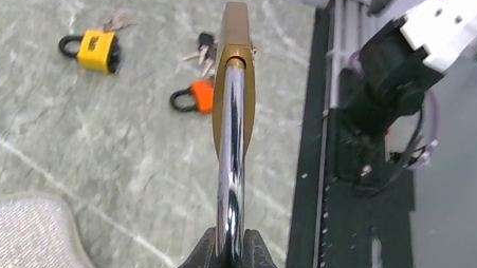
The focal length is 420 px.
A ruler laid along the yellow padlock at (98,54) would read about 7.3 centimetres.
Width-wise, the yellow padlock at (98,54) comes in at 4.7 centimetres.
